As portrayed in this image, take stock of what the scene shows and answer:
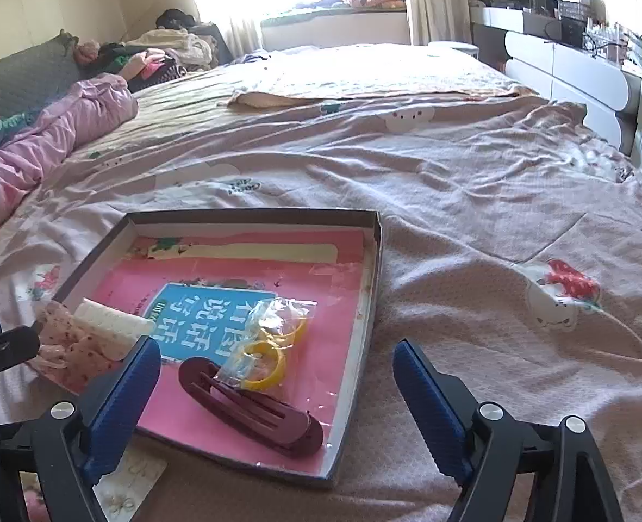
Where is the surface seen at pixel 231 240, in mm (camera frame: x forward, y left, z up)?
(344, 94, 22)

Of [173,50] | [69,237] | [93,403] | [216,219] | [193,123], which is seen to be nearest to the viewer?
[93,403]

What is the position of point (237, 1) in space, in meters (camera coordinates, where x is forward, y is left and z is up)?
(1.988, 0.578, 2.043)

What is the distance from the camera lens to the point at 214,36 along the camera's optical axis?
80.53 inches

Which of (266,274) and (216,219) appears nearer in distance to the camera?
(266,274)

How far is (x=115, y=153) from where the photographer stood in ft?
1.991

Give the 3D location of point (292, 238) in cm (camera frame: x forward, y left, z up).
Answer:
(32.8, 2.8, 2.2)

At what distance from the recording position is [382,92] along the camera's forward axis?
70.3 cm

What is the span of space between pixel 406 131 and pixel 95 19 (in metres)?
2.832

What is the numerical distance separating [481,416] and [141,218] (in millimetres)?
400

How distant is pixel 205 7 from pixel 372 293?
284.7cm

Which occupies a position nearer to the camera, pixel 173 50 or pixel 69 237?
pixel 69 237

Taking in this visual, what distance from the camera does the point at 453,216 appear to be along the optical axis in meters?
0.322

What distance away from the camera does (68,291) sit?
0.277m

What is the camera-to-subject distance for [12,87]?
1004mm

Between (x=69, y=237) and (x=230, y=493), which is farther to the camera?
(x=69, y=237)

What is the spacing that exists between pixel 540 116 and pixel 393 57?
2.532 feet

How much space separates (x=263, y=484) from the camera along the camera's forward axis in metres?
0.162

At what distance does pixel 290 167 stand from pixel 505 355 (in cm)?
35.6

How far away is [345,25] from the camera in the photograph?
2.186 metres

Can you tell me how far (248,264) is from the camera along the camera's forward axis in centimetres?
31.7

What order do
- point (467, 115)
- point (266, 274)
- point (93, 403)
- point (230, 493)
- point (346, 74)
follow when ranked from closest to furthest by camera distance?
1. point (93, 403)
2. point (230, 493)
3. point (266, 274)
4. point (467, 115)
5. point (346, 74)

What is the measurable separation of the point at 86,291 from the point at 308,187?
290 millimetres
